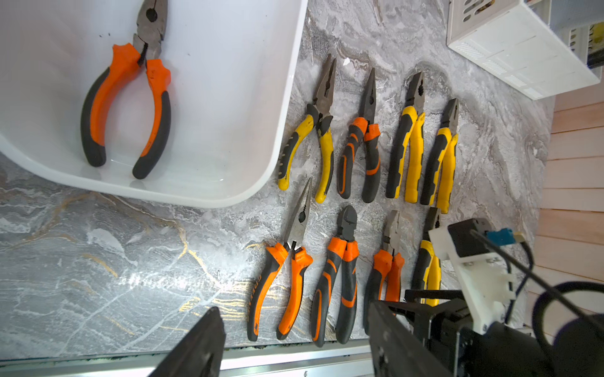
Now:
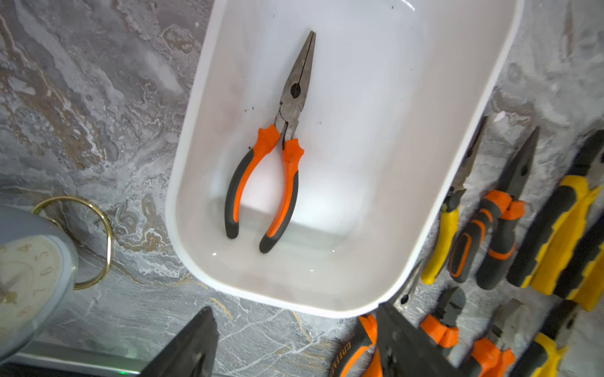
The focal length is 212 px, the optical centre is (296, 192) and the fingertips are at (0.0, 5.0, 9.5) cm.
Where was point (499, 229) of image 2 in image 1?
[367, 152]
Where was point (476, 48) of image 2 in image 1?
out of view
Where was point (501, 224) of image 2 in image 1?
[367, 146]
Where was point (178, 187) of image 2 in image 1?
out of view
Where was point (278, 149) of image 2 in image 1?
[142, 71]
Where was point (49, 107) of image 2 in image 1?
out of view
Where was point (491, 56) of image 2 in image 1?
out of view
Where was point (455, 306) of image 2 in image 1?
[349, 222]
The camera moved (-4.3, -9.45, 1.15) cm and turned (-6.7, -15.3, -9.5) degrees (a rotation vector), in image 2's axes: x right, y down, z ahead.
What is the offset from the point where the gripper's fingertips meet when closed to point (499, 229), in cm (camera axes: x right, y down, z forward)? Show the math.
Match in image 1: (367, 152)
Lens distortion: small
Corrected for the turn = (367, 152) rotated by (6.7, 15.3, 9.5) degrees = (451, 137)
Disparity in y = 137 − 229 = -92 px
Pixels from centre = 137 − 192 = -55 px
Depth = (focal length × move down − pixels from centre × move ahead) / disparity = (212 × (-9.45) − (-55) × 1.15) / (-92) = (-2003.4 − (-63.25)) / (-92) = -1940.15 / (-92) = 21.1 cm
Right of the camera ≈ 20.2 cm
Down from the camera ≈ 3.4 cm
Offset = (right, down, depth) − fingertips = (20.2, 3.4, 21.1) − (0.0, 5.0, 9.5) = (20.2, -1.6, 11.6) cm
Between the fingers? no
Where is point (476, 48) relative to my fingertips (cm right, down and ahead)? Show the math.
Match in image 1: out of view, so can't triangulate
Depth by eye ≈ 13.8 cm
Right of the camera ≈ 11.7 cm
Down from the camera ≈ -8.9 cm
Offset = (right, down, depth) − fingertips = (11.7, -8.9, 13.8) − (0.0, 5.0, 9.5) = (11.7, -13.9, 4.3) cm
Between the fingers? no
